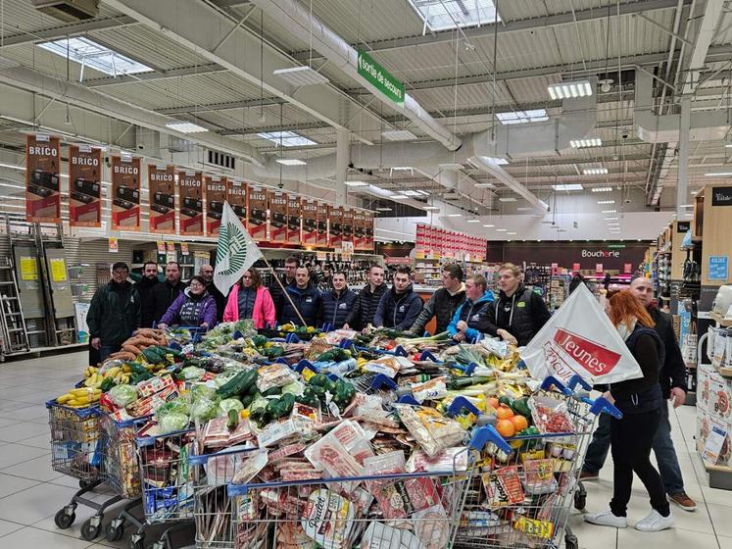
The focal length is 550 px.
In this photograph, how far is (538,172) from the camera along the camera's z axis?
22.7 meters

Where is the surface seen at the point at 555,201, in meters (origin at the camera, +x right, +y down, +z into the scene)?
(9.71, -3.75, 28.38)

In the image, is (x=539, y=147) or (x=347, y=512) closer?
(x=347, y=512)

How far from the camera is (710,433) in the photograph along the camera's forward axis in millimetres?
4609

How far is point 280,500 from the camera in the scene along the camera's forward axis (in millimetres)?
2346

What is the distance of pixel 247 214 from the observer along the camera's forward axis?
10.3 metres

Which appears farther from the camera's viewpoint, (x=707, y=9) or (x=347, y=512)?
(x=707, y=9)

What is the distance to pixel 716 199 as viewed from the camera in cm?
652

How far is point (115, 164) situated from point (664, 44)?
9.50 metres

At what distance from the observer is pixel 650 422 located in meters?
3.40

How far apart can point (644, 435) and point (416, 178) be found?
69.1 feet

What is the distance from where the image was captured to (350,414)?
261 centimetres

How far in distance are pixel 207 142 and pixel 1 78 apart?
589 cm

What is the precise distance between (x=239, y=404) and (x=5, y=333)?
9.30m

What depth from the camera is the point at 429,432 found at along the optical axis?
2.29 m

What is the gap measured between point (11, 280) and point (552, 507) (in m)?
10.9

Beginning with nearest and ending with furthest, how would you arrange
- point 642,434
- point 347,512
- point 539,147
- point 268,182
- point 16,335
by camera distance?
point 347,512 < point 642,434 < point 16,335 < point 539,147 < point 268,182

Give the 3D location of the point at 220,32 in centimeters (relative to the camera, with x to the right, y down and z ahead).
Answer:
(-228, -379, 868)

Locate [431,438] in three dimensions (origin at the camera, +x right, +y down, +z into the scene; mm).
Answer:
(268, 671, 2258)

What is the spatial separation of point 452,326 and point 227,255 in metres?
2.23

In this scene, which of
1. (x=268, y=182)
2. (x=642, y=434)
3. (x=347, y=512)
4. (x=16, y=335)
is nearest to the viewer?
(x=347, y=512)

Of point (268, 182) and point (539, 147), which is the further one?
point (268, 182)

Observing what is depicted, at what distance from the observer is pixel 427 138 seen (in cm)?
1691
